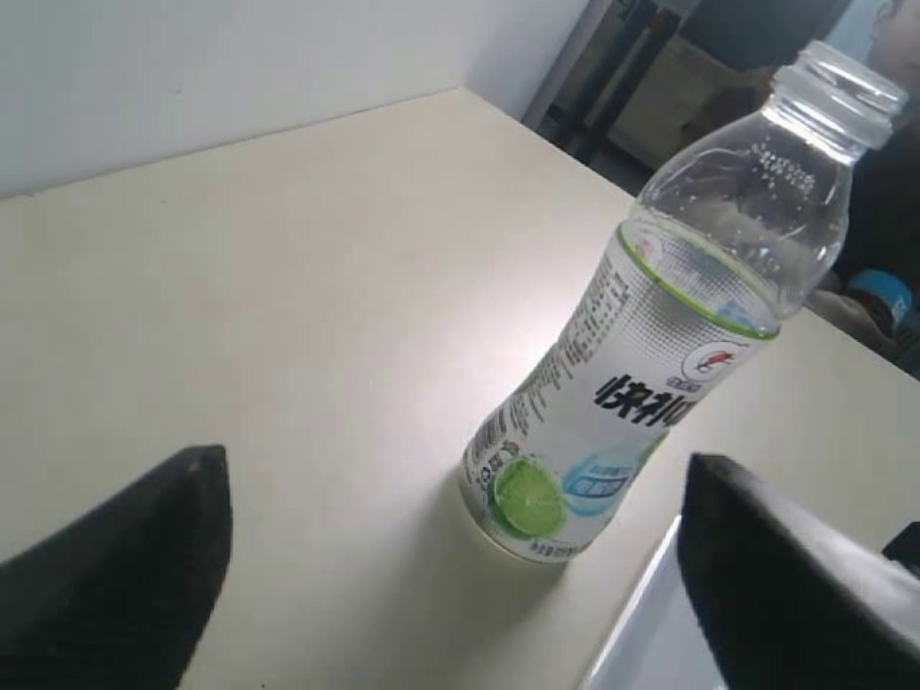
**Question:** Between the label located at (x=554, y=459) and the bottle, which is further from where the shot was taken?
**Answer:** the label

**Question:** Estimate the distance that separates the label located at (x=554, y=459) and the bottle located at (x=733, y=233). Give it in centimeters. Roughly is fine. Don't use digits.
**Answer:** eleven centimetres

**Question:** The bottle — how long is it? Give it in centimeters. Roughly is fine. Don't use digits.
**Answer:** twenty-two centimetres

**Question:** What's the actual width across the bottle? Give it in centimeters. Roughly is fine. Don't use digits.
**Answer:** six centimetres

